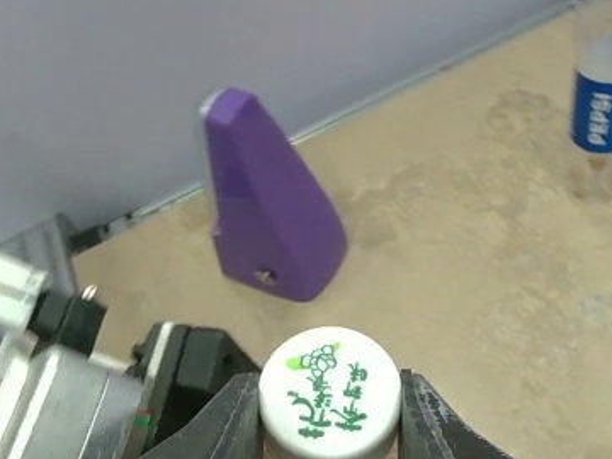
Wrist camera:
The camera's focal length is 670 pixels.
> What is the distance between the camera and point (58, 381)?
14.7 centimetres.
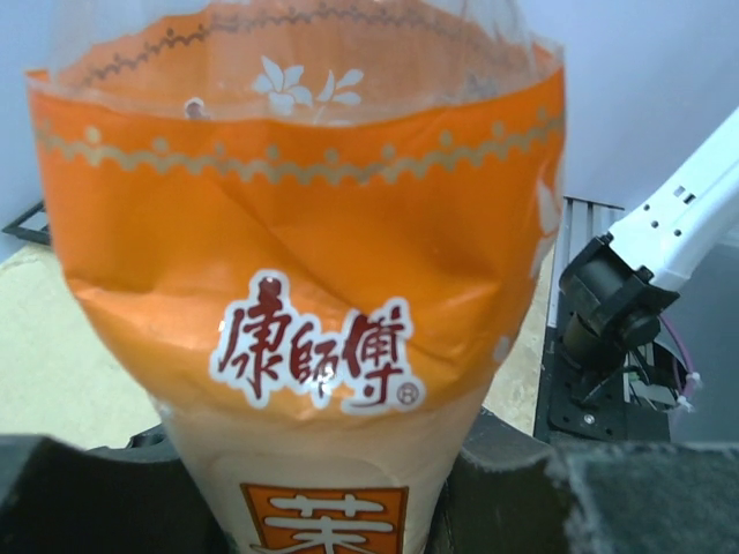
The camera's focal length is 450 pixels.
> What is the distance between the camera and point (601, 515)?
3.1 centimetres.
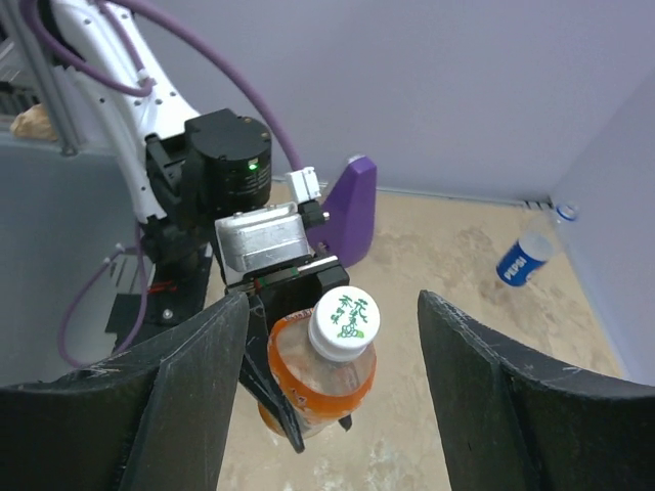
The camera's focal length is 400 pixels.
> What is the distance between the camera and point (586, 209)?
83.6 centimetres.
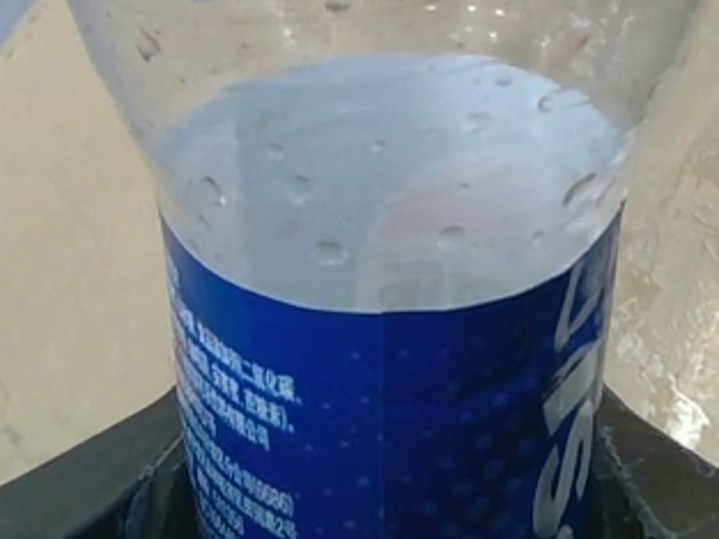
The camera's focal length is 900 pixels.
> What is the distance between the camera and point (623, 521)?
8.0 centimetres.
